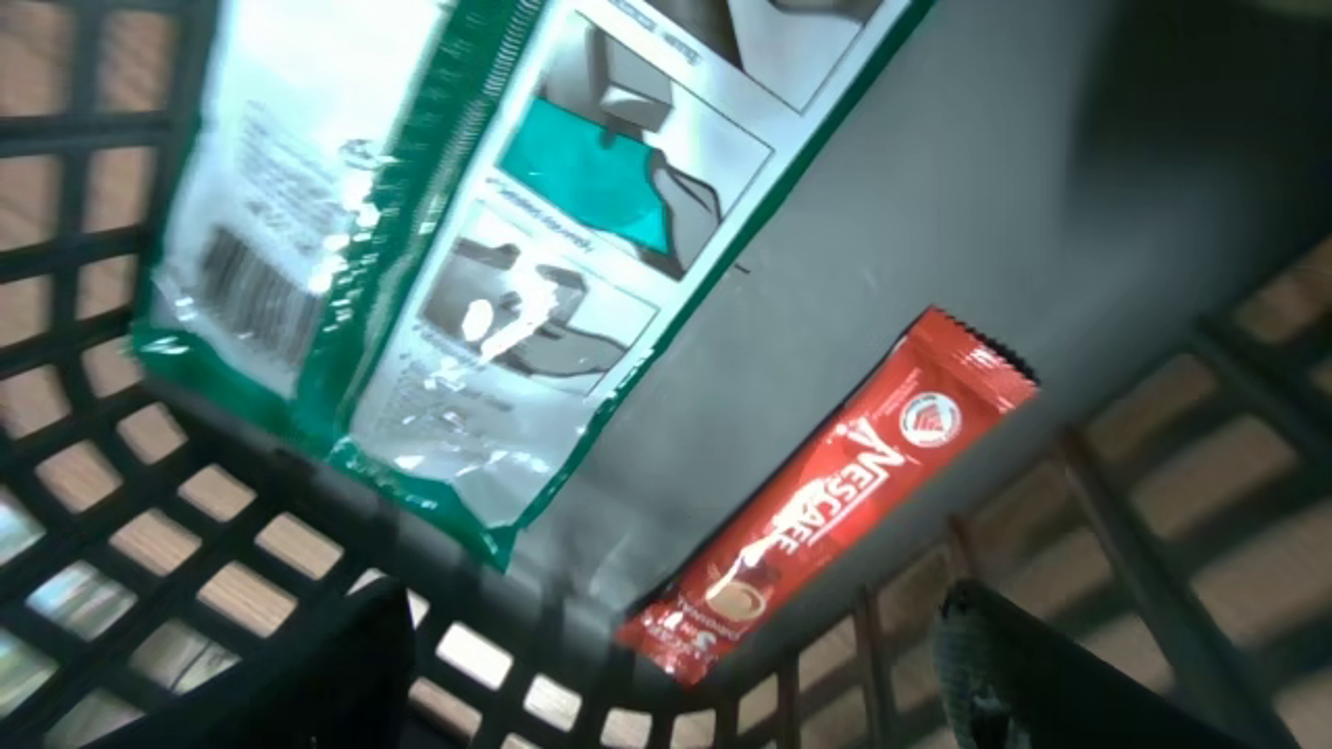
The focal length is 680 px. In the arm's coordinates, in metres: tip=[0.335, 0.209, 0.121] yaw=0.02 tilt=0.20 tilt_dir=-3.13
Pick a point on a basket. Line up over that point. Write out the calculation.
Basket: at (188, 541)
Where the gripper would land: (739, 348)
Offset right in the image ≈ -0.163 m
Offset up in the image ≈ -0.067 m
Image right, in the arm's axes = (cos(yaw), sin(yaw)) = (cos(0.02), sin(0.02)) = (1.000, 0.020)
Image up, in the arm's axes = (-sin(yaw), cos(yaw)) = (-0.020, 1.000)
Move = offset right × image right + offset up × image up = -0.163 × (1.000, 0.020) + (-0.067) × (-0.020, 1.000) = (-0.162, -0.070) m
Target = tip + move = (0.335, 0.209) + (-0.162, -0.070) = (0.173, 0.139) m
Length of the move = √((-0.162)² + (-0.070)²) = 0.176 m
Lined up to begin with (within 0.02 m)? 0.176 ≥ 0.02, so no
